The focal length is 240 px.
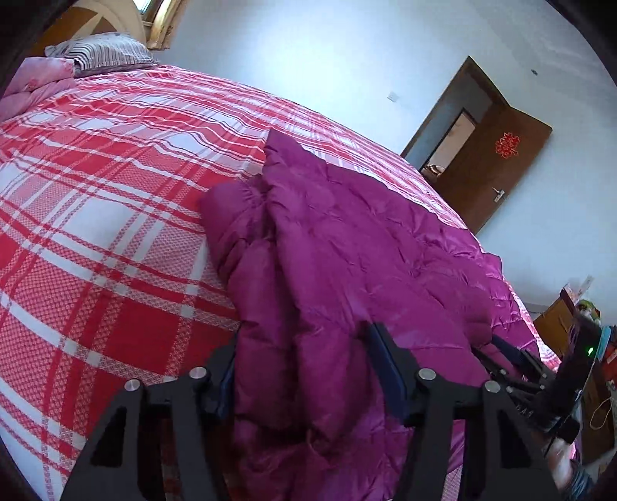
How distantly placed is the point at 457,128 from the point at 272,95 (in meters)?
4.20

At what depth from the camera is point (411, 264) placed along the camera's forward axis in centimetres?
19.4

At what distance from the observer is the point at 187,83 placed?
1.652ft

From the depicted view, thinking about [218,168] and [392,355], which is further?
[218,168]

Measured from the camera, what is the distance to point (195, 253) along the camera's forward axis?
0.453ft

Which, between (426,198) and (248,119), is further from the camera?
(426,198)

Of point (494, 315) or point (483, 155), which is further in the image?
point (483, 155)

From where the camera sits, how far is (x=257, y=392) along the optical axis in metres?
0.08

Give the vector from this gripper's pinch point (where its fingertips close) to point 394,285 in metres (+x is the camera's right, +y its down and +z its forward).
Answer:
(0.054, -0.022, 0.016)

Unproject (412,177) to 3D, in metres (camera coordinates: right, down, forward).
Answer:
(0.404, -0.349, 0.840)

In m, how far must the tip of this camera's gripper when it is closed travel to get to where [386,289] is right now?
0.05

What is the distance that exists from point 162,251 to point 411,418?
0.494 feet

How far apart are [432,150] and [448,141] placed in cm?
40.1

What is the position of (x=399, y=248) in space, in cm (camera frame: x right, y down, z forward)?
(7.7, -1.5, 19.5)

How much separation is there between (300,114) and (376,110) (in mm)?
1636

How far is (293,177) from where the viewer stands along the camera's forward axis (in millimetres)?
167

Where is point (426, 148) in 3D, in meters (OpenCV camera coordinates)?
(2.124, -2.162, 3.614)

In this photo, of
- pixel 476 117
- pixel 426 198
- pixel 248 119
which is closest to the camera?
pixel 248 119

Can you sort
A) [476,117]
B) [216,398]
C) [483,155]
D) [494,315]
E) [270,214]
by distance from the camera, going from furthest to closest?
[476,117], [483,155], [494,315], [270,214], [216,398]

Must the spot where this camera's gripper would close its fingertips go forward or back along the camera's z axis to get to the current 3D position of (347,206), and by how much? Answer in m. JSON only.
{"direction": "forward", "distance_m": 0.054}

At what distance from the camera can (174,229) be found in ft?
0.46

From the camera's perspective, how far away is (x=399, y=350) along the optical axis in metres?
0.09

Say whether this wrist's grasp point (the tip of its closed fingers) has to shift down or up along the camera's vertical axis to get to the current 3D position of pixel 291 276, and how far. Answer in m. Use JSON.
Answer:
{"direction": "up", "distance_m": 0.030}

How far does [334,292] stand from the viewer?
11.6cm

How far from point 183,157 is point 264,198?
135mm

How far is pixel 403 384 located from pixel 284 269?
0.239ft

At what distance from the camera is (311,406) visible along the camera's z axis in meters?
0.08
